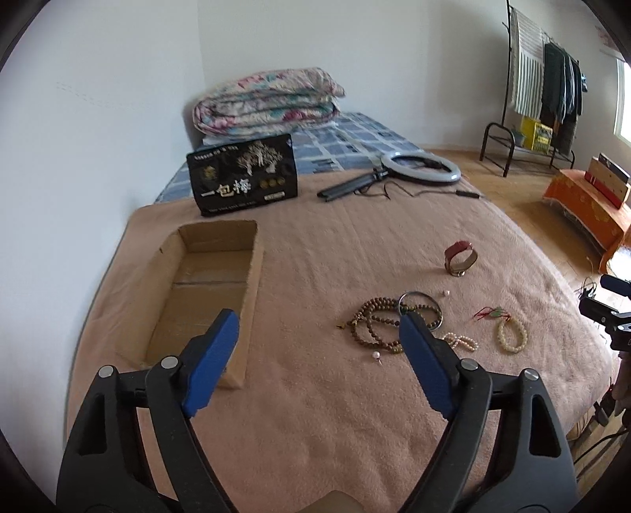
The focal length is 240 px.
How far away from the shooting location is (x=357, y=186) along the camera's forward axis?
55.7 cm

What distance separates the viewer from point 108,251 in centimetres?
41.3

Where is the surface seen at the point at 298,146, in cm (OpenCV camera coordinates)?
(-7.1, -40.0, 89.3)

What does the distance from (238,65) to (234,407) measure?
65.61 inches

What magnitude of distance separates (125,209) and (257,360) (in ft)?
1.802

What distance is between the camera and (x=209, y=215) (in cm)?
51.0

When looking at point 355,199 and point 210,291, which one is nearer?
point 210,291

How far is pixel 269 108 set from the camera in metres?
1.002

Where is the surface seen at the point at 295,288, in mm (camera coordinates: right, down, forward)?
(-30, 58, 353)

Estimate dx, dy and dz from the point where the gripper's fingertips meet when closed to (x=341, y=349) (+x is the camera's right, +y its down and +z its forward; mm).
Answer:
(31, 87, 145)

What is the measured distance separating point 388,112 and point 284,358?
1.776 metres

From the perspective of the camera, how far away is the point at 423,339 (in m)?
0.085

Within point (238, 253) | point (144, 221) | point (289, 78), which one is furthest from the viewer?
point (289, 78)

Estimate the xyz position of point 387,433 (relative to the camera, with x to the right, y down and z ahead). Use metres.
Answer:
(0.075, 0.194, 0.192)

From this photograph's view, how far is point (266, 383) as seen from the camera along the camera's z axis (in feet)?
0.806

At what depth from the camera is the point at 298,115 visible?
1.049m

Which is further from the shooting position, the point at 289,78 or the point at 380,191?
the point at 289,78

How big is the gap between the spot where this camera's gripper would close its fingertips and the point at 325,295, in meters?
0.212

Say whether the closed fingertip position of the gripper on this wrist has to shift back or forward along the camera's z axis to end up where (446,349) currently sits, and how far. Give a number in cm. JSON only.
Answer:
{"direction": "back", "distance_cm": 5.4}

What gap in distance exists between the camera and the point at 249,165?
485 mm

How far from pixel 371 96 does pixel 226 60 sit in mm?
1007

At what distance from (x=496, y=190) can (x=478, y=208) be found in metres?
1.110

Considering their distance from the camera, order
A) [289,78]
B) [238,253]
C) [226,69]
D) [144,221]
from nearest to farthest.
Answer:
[238,253] → [144,221] → [289,78] → [226,69]

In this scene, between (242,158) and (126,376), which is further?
(242,158)

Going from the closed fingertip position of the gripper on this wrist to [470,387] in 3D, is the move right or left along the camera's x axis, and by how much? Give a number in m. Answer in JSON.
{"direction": "right", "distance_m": 0.050}

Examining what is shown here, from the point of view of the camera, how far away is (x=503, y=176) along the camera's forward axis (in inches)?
54.98

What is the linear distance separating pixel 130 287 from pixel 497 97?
2.666 meters
